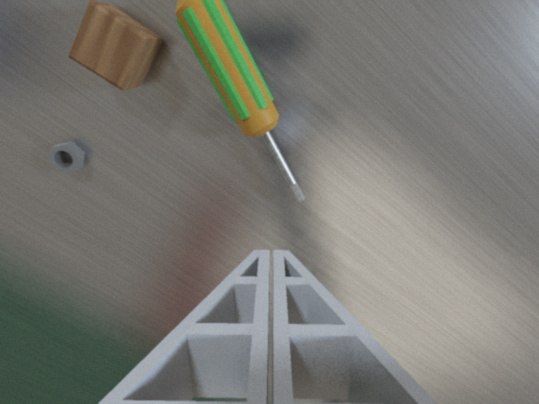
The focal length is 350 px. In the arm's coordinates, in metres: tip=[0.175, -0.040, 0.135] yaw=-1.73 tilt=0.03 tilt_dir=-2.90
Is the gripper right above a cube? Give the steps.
Cube: pixel (114, 45)
Going straight down, the gripper lands at: (270, 175)
Gap right in the image ≈ -0.058 m
Gap up in the image ≈ 0.060 m
Image right, in the arm's axes = (cos(yaw), sin(yaw)) = (cos(-1.73), sin(-1.73)) = (-0.159, -0.987)
Image up, in the arm's axes = (-sin(yaw), cos(yaw)) = (0.987, -0.159)
Move = gap right × image right + gap up × image up = -0.058 × (-0.159, -0.987) + 0.060 × (0.987, -0.159) = (0.068, 0.048) m
Goal = tip + move = (0.175, -0.040) + (0.068, 0.048) = (0.243, 0.008) m
Length of the move = √(0.068² + 0.048²) = 0.083 m
Lined up (within 0.02 m)? 0.083 ≥ 0.02, so no
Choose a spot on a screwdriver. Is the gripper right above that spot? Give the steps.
Screwdriver: pixel (232, 72)
Going straight down, the gripper lands at: (270, 175)
Gap right in the image ≈ -0.015 m
Gap up in the image ≈ 0.050 m
Image right, in the arm's axes = (cos(yaw), sin(yaw)) = (cos(-1.73), sin(-1.73)) = (-0.159, -0.987)
Image up, in the arm's axes = (-sin(yaw), cos(yaw)) = (0.987, -0.159)
Move = gap right × image right + gap up × image up = -0.015 × (-0.159, -0.987) + 0.050 × (0.987, -0.159) = (0.052, 0.007) m
Goal = tip + move = (0.175, -0.040) + (0.052, 0.007) = (0.227, -0.033) m
Length of the move = √(0.052² + 0.007²) = 0.052 m
Lined up (within 0.02 m)? 0.052 ≥ 0.02, so no
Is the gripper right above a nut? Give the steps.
Nut: pixel (61, 162)
Going straight down, the gripper lands at: (270, 175)
Gap right in the image ≈ -0.101 m
Gap up in the image ≈ 0.008 m
Image right, in the arm's axes = (cos(yaw), sin(yaw)) = (cos(-1.73), sin(-1.73)) = (-0.159, -0.987)
Image up, in the arm's axes = (-sin(yaw), cos(yaw)) = (0.987, -0.159)
Move = gap right × image right + gap up × image up = -0.101 × (-0.159, -0.987) + 0.008 × (0.987, -0.159) = (0.024, 0.098) m
Goal = tip + move = (0.175, -0.040) + (0.024, 0.098) = (0.199, 0.058) m
Length of the move = √(0.024² + 0.098²) = 0.101 m
Lined up (within 0.02 m)? 0.101 ≥ 0.02, so no
